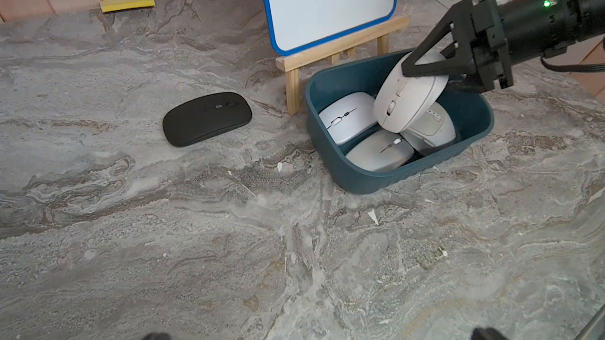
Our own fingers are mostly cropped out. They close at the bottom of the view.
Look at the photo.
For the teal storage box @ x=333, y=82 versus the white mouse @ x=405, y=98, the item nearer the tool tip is the white mouse.
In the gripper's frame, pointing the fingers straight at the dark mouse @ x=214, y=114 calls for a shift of 13.5 cm to the left and 4.3 cm down.
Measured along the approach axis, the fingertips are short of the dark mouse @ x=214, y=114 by 32.0 cm.
